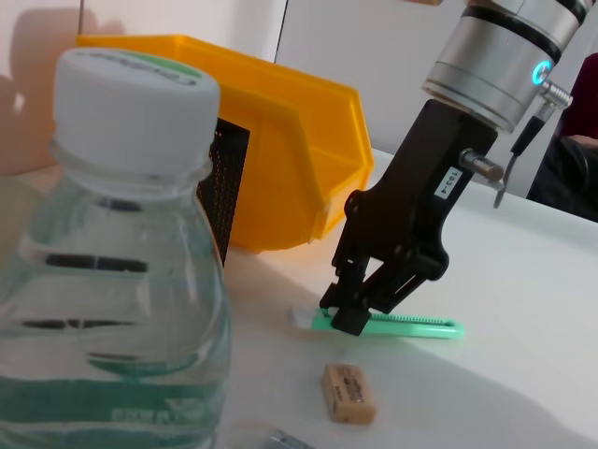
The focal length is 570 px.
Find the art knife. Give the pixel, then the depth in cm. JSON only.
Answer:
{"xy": [410, 325], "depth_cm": 38.0}

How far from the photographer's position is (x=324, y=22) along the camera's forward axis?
804mm

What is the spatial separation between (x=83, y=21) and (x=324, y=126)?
21.8 cm

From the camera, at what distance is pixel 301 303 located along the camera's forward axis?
392 millimetres

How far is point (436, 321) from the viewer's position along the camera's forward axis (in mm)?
390

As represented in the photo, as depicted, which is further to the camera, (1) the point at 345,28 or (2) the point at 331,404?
(1) the point at 345,28

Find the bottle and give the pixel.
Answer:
(122,281)

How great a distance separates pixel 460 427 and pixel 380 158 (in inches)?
19.61

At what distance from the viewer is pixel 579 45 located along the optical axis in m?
0.715

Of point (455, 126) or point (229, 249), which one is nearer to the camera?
point (455, 126)

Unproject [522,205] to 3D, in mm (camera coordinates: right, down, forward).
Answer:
(288, -28, 719)

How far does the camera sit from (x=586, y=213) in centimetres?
188.3

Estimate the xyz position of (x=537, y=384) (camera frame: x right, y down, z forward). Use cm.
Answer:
(15.7, 10.1, 36.9)

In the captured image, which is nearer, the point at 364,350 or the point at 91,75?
the point at 91,75

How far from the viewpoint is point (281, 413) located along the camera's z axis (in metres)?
0.292

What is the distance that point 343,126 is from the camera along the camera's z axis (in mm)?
499

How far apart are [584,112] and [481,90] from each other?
211.7cm

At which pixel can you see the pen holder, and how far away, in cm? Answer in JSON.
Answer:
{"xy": [228, 187], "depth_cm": 34.8}

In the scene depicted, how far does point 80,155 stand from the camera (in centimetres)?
11.0
